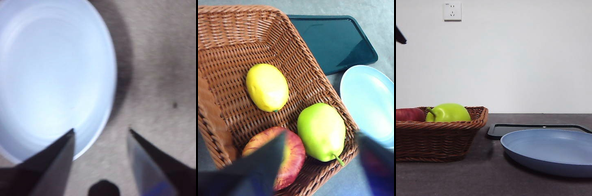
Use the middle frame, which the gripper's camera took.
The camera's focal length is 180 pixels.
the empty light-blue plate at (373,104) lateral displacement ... 12.3 cm to the right.
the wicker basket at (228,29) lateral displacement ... 15.2 cm to the left.
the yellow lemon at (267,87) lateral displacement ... 7.5 cm to the left.
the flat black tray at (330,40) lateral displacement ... 2.2 cm to the right.
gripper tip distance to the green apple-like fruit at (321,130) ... 12.6 cm.
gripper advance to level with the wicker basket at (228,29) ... 21.7 cm.
